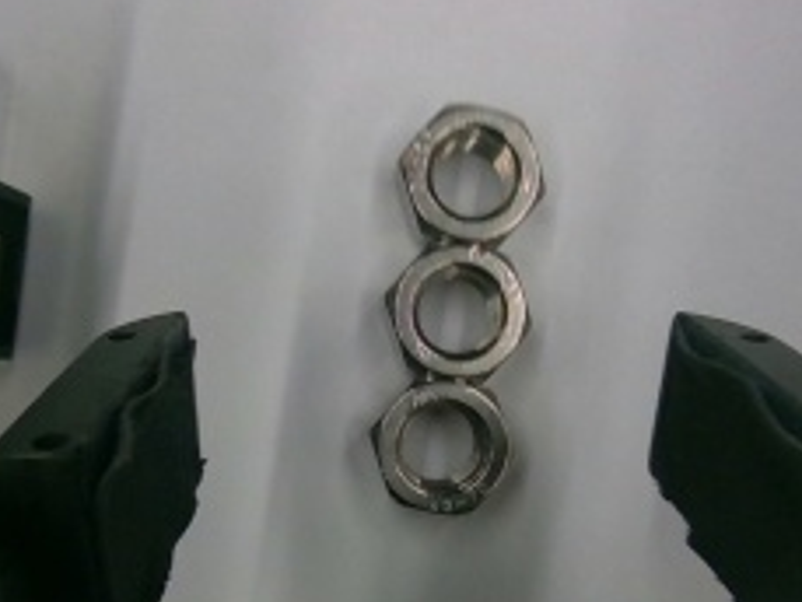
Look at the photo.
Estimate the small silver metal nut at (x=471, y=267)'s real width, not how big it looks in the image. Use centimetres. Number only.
2.1
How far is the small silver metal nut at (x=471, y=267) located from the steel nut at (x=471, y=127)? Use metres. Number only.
0.022
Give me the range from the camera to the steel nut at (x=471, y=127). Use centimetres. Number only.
12.0
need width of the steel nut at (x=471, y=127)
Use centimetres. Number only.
2.2
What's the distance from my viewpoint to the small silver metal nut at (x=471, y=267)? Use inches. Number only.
4.8
